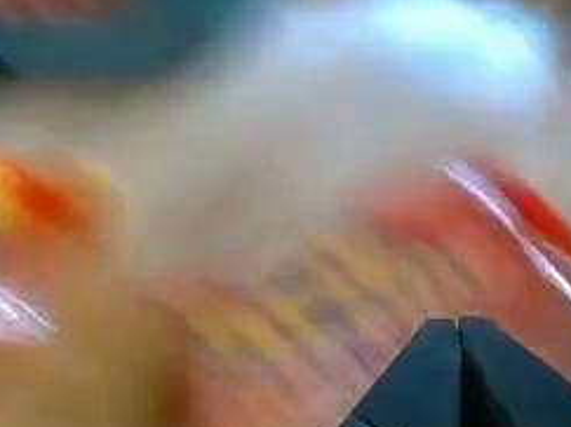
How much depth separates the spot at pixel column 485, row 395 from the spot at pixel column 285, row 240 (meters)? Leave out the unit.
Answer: 0.205
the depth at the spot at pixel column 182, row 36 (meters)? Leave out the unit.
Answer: 0.453
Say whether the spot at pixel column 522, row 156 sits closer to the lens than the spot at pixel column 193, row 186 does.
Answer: Yes.
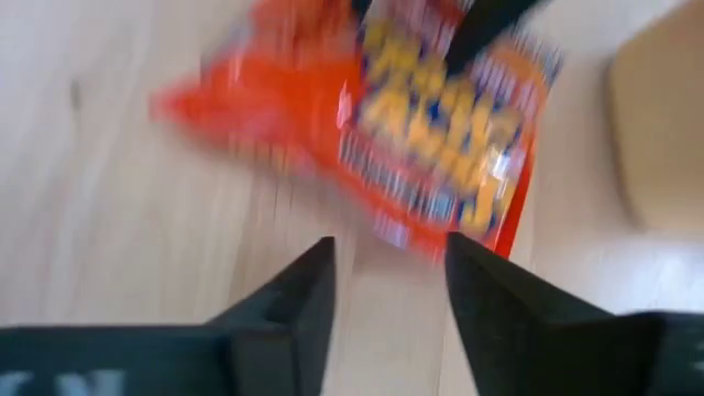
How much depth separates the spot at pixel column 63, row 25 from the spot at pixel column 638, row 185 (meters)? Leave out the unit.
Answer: 0.064
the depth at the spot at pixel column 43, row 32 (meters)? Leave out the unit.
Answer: 0.127
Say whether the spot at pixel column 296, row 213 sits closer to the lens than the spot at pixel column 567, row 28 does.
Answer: Yes.
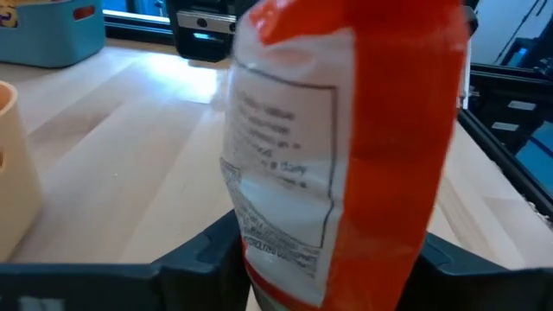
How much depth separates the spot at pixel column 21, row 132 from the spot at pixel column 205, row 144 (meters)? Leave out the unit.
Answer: 0.118
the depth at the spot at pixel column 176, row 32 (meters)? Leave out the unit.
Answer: 0.187
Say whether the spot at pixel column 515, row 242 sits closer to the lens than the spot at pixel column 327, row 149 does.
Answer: No.
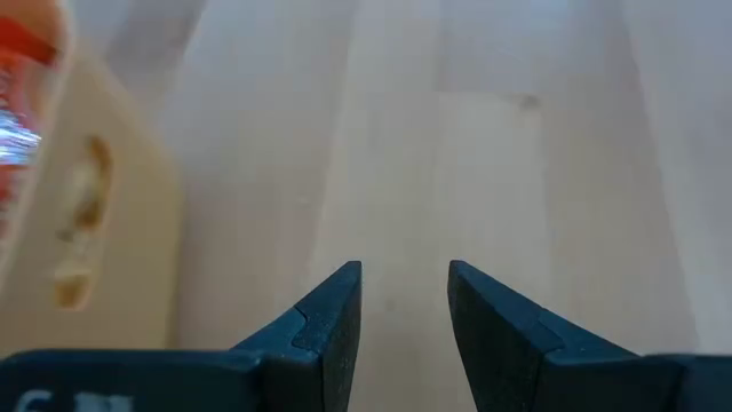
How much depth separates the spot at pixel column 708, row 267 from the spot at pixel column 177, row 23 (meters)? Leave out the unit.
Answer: 0.073
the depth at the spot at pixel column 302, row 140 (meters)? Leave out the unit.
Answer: 0.171
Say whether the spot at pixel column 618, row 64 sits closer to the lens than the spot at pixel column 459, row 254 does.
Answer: No.
